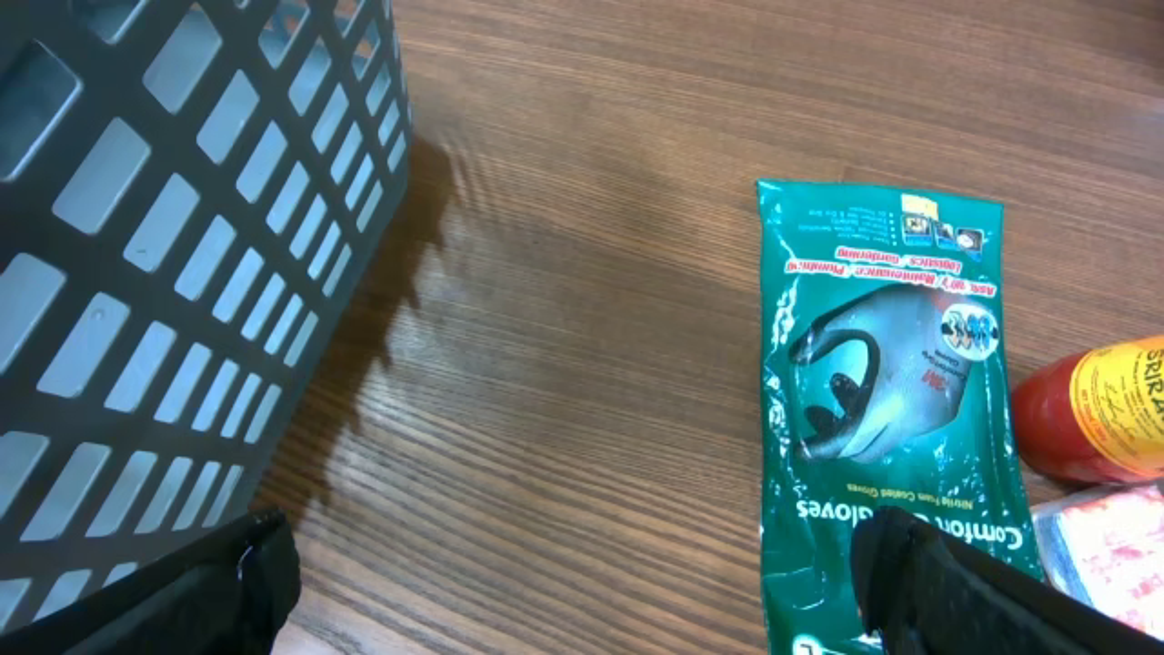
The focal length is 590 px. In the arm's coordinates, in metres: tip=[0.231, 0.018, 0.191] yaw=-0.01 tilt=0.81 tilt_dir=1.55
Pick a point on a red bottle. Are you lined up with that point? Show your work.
Red bottle: at (1088, 403)
Going straight down, the gripper lands at: (575, 544)
Error right in the image ≈ 0.229 m
Error up in the image ≈ 0.060 m
Image right, in the arm's axes = (cos(yaw), sin(yaw)) = (cos(-0.01), sin(-0.01)) = (1.000, -0.010)
Image up, in the arm's axes = (-sin(yaw), cos(yaw)) = (0.010, 1.000)
Move = error right · image right + error up · image up = 0.229 · (1.000, -0.010) + 0.060 · (0.010, 1.000) = (0.230, 0.058) m
New position = tip + move = (0.231, 0.018) + (0.230, 0.058) = (0.461, 0.076) m
Length of the move = √(0.230² + 0.058²) = 0.237 m
Lined up (within 0.02 m)? 0.237 ≥ 0.02, so no
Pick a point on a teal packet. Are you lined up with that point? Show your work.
Teal packet: at (886, 403)
Going straight down, the gripper lands at: (575, 544)
Error right in the image ≈ 0.156 m
Error up in the image ≈ 0.068 m
Image right, in the arm's axes = (cos(yaw), sin(yaw)) = (cos(-0.01), sin(-0.01)) = (1.000, -0.010)
Image up, in the arm's axes = (-sin(yaw), cos(yaw)) = (0.010, 1.000)
Move = error right · image right + error up · image up = 0.156 · (1.000, -0.010) + 0.068 · (0.010, 1.000) = (0.157, 0.066) m
New position = tip + move = (0.231, 0.018) + (0.157, 0.066) = (0.388, 0.084) m
Length of the move = √(0.157² + 0.066²) = 0.170 m
Lined up (within 0.02 m)? 0.170 ≥ 0.02, so no
